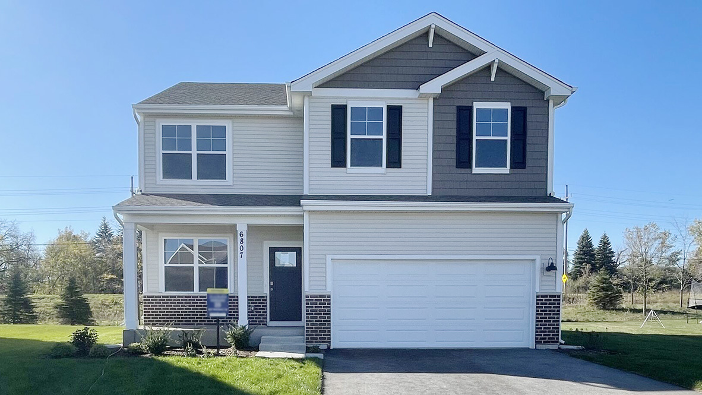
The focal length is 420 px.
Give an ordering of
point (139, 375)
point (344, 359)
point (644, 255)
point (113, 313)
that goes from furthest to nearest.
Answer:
point (644, 255), point (113, 313), point (344, 359), point (139, 375)

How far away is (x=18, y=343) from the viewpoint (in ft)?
32.1

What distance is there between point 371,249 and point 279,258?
8.81 ft

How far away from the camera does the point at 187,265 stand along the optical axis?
34.9 ft

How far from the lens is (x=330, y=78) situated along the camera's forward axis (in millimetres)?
9797

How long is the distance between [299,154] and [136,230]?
13.9 feet

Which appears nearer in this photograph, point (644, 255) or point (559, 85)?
point (559, 85)

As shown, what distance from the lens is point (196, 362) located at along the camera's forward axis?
7668 millimetres

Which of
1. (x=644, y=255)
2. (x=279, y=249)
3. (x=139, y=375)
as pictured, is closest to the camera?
(x=139, y=375)

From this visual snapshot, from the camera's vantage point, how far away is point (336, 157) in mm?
9852

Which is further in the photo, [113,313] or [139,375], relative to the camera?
[113,313]

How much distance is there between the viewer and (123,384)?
6.48 meters

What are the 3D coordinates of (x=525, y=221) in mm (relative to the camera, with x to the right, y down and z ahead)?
(4033, 548, 9602)

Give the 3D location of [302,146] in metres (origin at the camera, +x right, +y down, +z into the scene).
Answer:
(-1.28, -1.33, 10.86)

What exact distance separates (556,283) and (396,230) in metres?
3.88

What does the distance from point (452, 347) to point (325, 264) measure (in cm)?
350

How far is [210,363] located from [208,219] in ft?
10.7

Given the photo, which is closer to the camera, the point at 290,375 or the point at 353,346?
the point at 290,375

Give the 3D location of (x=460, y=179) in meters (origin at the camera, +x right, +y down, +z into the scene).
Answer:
(2.60, -0.42, 9.87)

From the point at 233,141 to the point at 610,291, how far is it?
857 inches

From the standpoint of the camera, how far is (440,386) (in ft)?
22.1

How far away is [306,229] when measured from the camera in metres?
9.39

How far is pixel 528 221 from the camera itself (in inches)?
378
